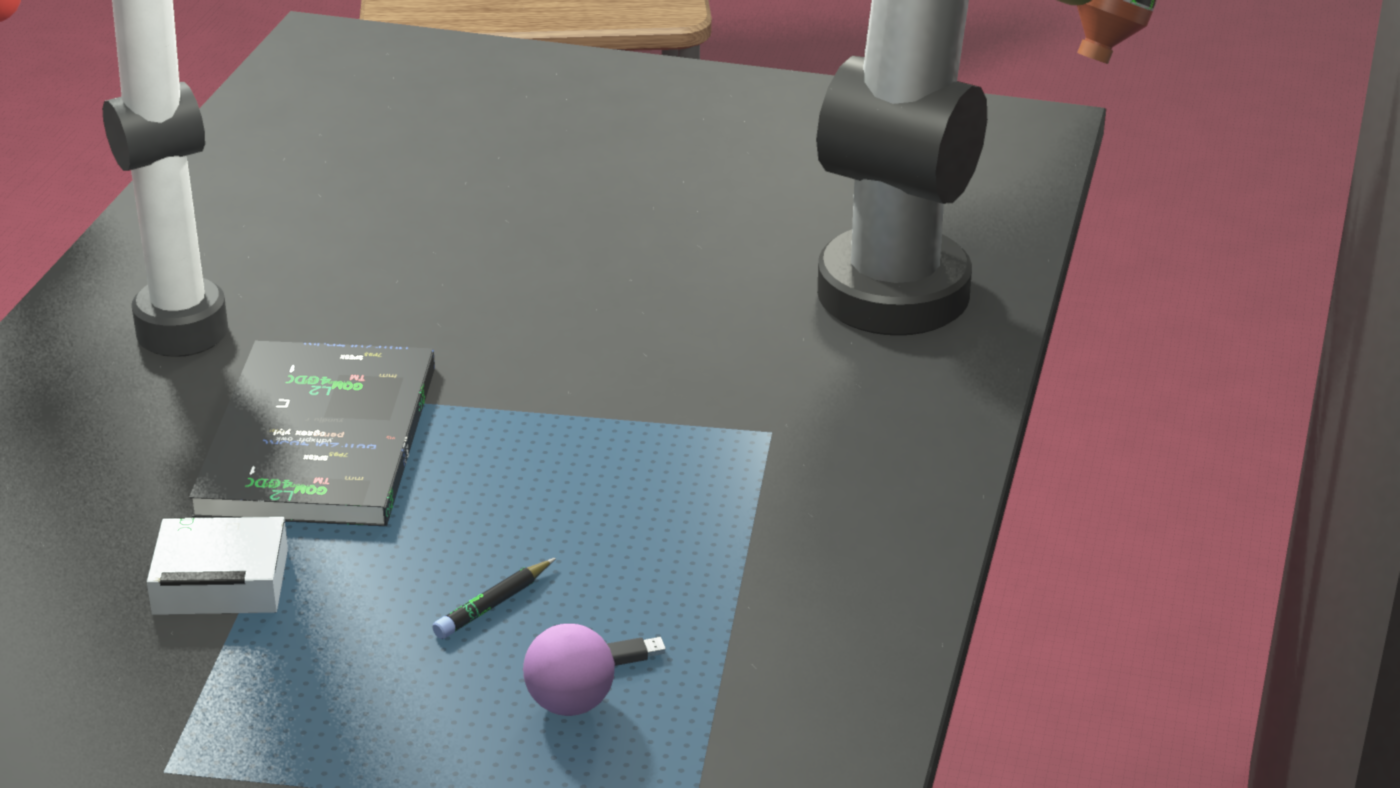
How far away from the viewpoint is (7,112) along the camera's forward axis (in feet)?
12.485

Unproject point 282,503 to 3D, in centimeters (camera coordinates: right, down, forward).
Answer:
(-28.8, 7.6, 167.5)

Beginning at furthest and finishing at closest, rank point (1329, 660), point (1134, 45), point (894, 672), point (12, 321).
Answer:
point (1134, 45) → point (12, 321) → point (894, 672) → point (1329, 660)

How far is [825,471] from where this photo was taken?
5.684 ft

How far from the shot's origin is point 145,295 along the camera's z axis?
1.861 metres

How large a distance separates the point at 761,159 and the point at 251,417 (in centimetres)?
56.7

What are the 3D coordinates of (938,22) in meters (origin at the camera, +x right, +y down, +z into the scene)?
(0.174, -0.272, 1.775)

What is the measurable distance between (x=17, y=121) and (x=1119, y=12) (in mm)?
2158

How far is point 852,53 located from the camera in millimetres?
3985

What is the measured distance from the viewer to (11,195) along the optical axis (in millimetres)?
3587

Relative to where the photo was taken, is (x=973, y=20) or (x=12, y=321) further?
(x=973, y=20)

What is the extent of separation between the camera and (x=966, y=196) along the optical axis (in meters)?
2.063

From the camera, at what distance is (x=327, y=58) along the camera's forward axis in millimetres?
2277

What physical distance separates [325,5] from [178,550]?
265.5 centimetres

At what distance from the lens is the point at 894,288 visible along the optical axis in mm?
1872

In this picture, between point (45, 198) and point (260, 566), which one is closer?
point (260, 566)

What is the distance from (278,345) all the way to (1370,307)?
79.8 centimetres
